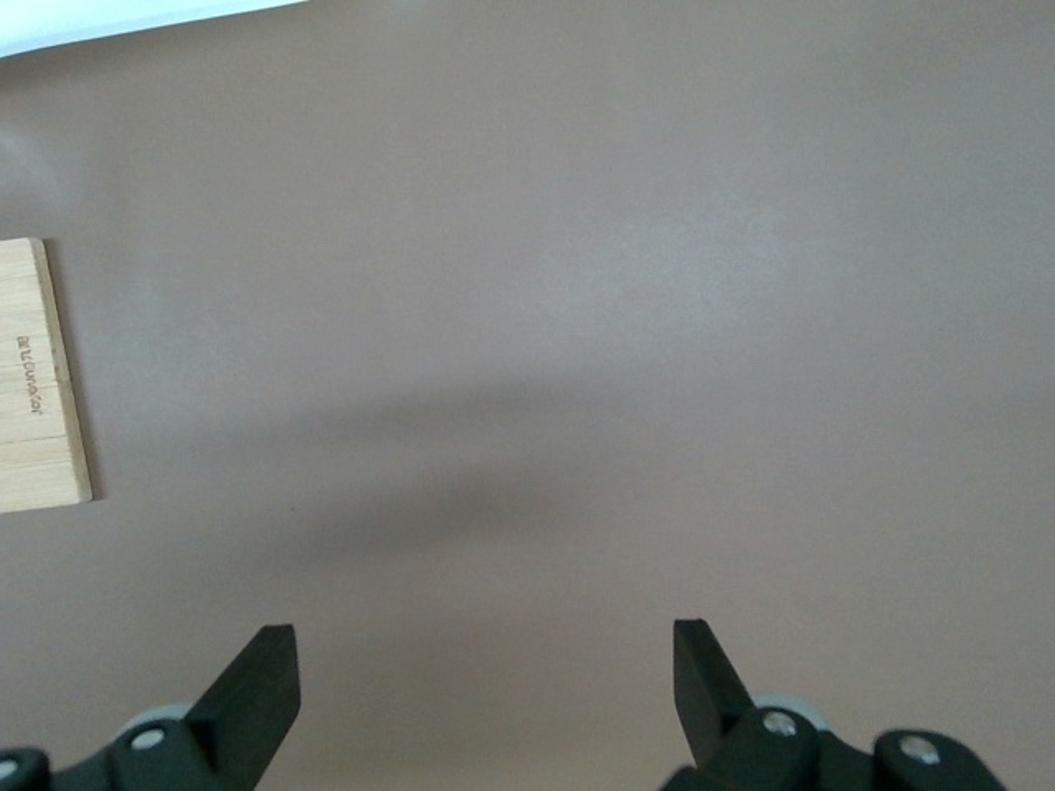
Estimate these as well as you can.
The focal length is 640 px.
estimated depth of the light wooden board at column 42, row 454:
562 millimetres
